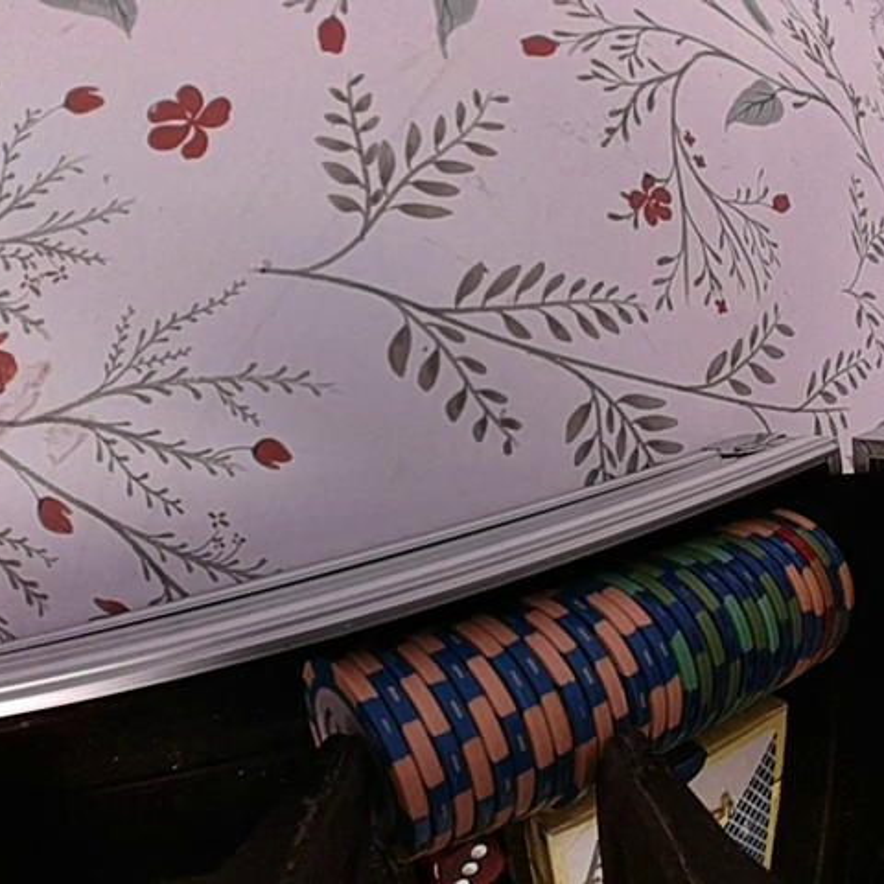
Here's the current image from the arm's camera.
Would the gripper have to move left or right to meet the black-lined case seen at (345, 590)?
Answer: left
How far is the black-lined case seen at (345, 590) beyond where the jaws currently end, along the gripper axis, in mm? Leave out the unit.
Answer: 14
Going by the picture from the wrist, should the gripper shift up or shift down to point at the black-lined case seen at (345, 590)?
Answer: up
